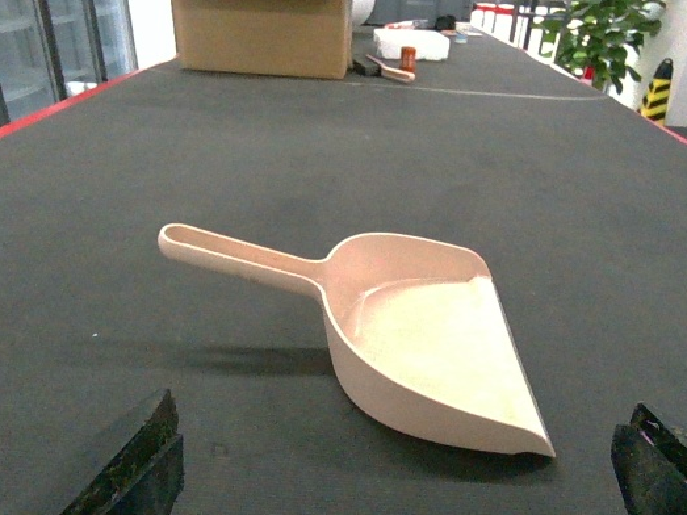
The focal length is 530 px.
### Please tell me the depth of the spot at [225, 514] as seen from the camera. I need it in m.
0.290 meters

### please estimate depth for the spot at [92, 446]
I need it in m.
0.081 meters

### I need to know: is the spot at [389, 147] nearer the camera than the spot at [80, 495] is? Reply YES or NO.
NO

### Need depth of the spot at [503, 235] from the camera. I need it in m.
0.626 meters

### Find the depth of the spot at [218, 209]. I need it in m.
0.693 meters

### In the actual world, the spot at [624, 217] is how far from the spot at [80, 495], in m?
0.733 meters

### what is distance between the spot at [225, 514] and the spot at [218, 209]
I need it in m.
0.462 meters

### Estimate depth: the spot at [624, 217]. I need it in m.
0.677 meters

